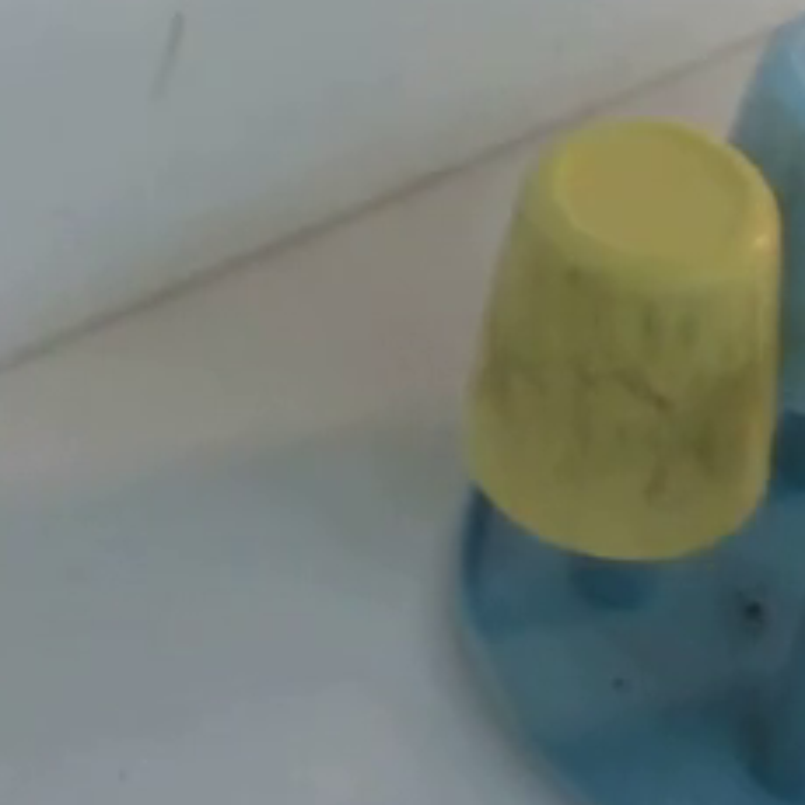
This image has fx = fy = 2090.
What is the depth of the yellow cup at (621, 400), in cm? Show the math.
True span ≈ 10.1 cm
Endpoints: (608, 554), (647, 125)
Apparent span = √((647 − 608)² + (554 − 125)²) = 431 px
Depth = focal length × true span / apparent span = 2090 × 10.1 / 431 = 49.0 cm
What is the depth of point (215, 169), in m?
0.616
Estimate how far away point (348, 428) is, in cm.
60.3
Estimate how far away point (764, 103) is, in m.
0.512
